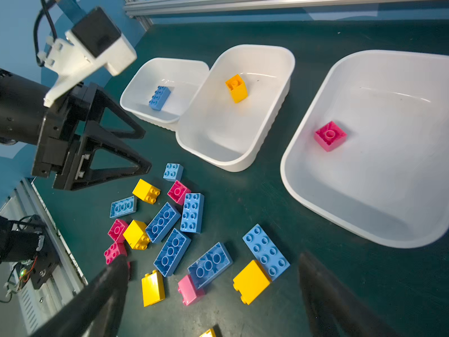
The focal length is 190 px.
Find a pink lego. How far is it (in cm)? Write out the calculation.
Location: (329, 136)
Opposite edges: (320, 145), (339, 128)
Apparent span = √((339 - 320)² + (145 - 128)²) = 25 px
Physical span ≈ 4.0 cm
Distance from the camera = focal length · physical span / apparent span = 190 · 4.0 / 25 = 30.4 cm
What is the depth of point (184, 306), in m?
0.295
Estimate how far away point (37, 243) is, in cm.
45.9
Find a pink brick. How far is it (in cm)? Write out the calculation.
Location: (120, 225)
Opposite edges: (113, 240), (125, 221)
Apparent span = √((125 - 113)² + (240 - 221)²) = 22 px
Physical span ≈ 4.3 cm
Distance from the camera = focal length · physical span / apparent span = 190 · 4.3 / 22 = 37.1 cm
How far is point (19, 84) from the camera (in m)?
0.158
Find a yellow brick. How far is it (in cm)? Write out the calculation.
Location: (252, 280)
Opposite edges: (240, 292), (263, 269)
Apparent span = √((263 - 240)² + (292 - 269)²) = 33 px
Physical span ≈ 4.2 cm
Distance from the camera = focal length · physical span / apparent span = 190 · 4.2 / 33 = 24.2 cm
